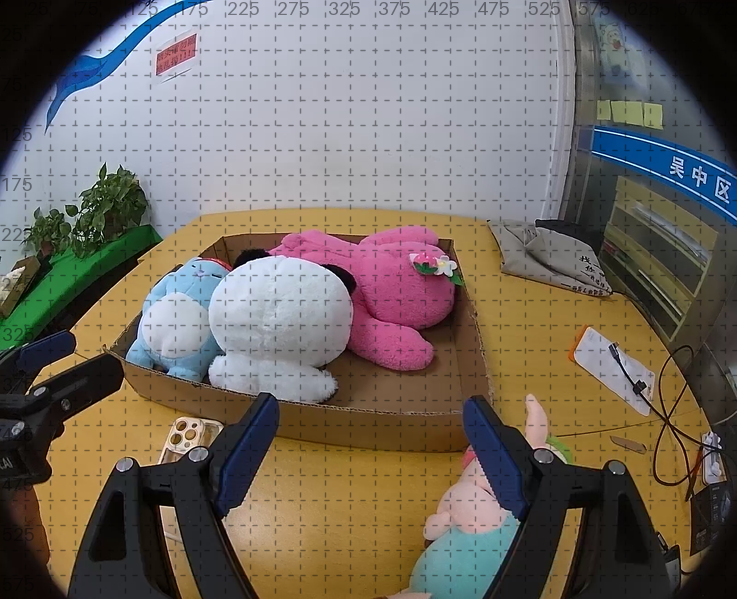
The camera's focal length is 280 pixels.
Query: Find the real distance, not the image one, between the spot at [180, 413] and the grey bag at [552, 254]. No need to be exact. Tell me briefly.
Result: ~764 millimeters
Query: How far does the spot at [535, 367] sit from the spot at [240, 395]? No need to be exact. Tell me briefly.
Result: Around 370 millimeters, point to point.
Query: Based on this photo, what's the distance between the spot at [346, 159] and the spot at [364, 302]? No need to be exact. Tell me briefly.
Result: I get 667 millimeters.
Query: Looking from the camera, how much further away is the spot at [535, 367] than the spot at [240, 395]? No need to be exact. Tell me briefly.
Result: By about 132 millimeters.
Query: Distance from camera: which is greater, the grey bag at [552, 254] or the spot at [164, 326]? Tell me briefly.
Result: The grey bag at [552, 254], by depth.
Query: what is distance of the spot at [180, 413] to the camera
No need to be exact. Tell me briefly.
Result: 278 millimeters, roughly.
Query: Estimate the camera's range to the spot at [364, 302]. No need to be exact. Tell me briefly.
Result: Roughly 364 millimeters.
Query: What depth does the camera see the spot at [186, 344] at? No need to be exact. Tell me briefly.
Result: Roughly 277 millimeters from the viewpoint.
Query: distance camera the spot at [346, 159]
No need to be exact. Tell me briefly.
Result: Maybe 808 millimeters.
